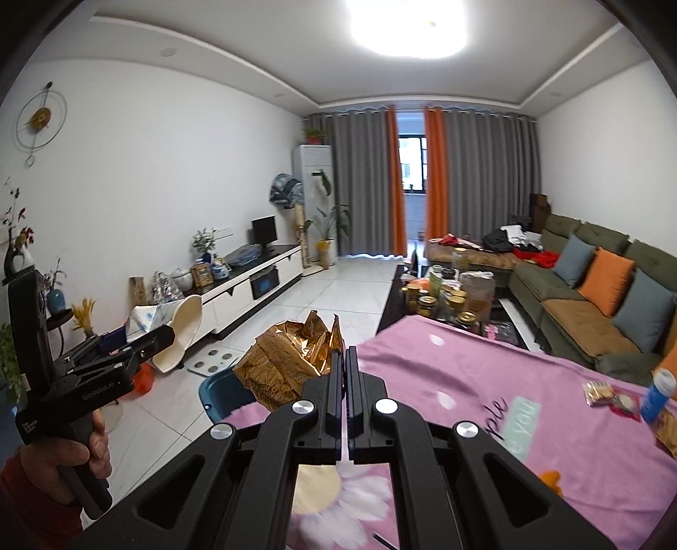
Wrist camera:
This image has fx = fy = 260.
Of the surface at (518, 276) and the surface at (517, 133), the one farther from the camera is the surface at (517, 133).
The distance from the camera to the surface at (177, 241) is 176 cm.
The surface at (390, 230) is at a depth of 367 cm.
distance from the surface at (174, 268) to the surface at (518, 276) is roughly 284 cm
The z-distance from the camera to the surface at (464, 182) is 310 cm.
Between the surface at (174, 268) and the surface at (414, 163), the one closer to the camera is the surface at (174, 268).
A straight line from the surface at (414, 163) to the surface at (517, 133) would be 169 cm long.
